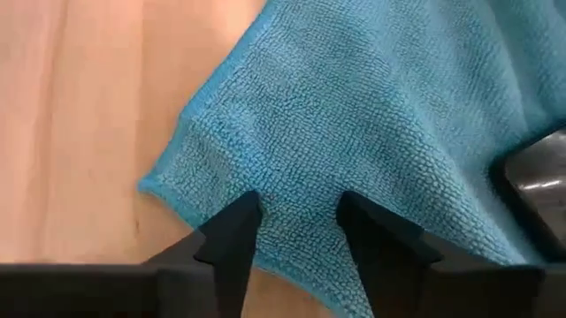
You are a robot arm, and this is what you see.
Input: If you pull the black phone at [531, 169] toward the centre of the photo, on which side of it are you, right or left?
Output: Left.
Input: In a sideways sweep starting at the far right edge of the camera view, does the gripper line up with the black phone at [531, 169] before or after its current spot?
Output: Before.
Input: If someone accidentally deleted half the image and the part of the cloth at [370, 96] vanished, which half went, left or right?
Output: Right.
